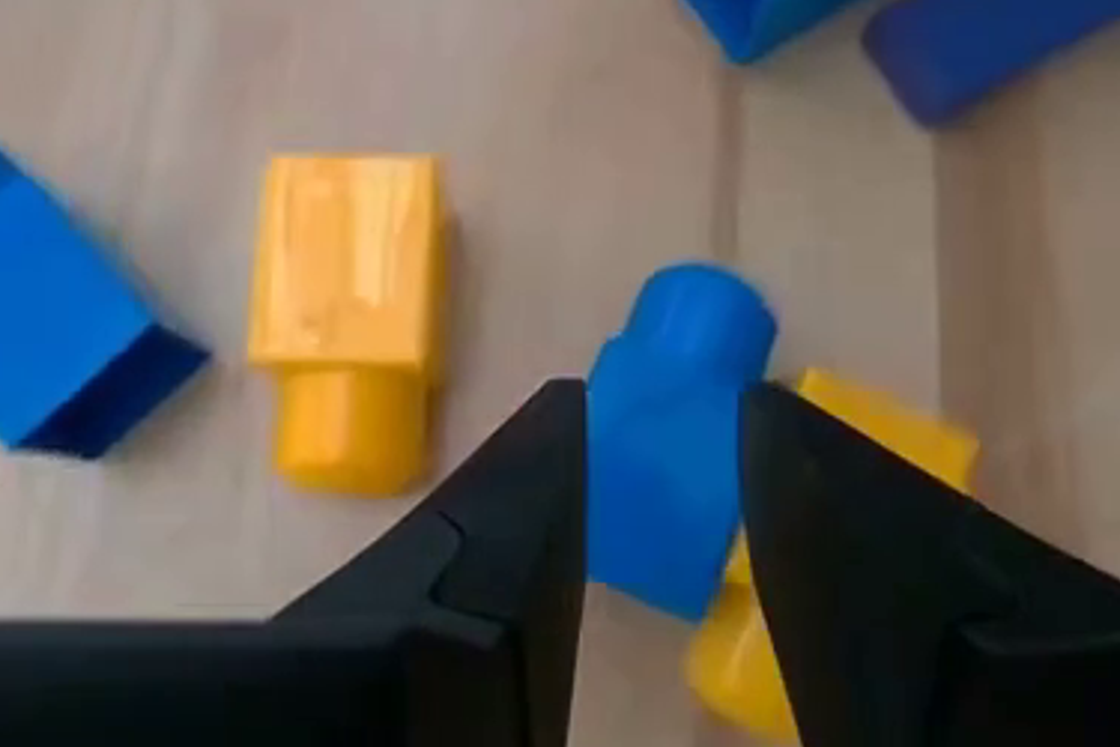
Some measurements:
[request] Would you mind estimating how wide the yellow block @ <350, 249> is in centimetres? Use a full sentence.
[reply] The yellow block @ <350, 249> measures 3.2 cm across.
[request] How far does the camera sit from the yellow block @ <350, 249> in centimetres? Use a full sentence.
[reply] Relative to the camera, the yellow block @ <350, 249> sits at a depth of 16.7 cm.
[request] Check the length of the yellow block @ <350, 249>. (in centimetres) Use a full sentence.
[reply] The longest side of the yellow block @ <350, 249> is approximately 5.8 cm.
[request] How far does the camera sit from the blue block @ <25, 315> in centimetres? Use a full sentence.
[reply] From where the picture was taken, the blue block @ <25, 315> is about 16.2 cm away.
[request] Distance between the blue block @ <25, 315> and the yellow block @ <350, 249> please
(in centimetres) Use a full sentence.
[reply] The distance separating the blue block @ <25, 315> and the yellow block @ <350, 249> is roughly 5.5 cm.
